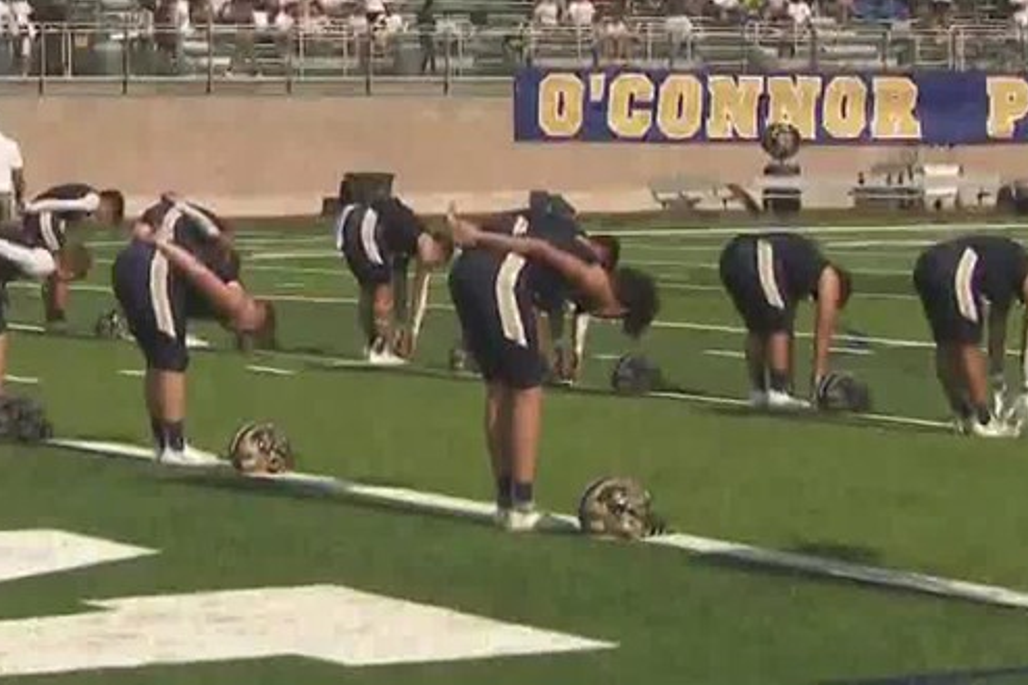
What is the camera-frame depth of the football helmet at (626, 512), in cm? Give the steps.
Edge pixels: (576, 517), (661, 518)
Real size across the view ≈ 33.4 cm
Size in pixels = √((661 − 576)² + (518 − 517)²) = 85 px
Focal length ≈ 3640 px
Depth = focal length × real size / size in pixels = 3640 × 33.4 / 85 = 1430.3 cm
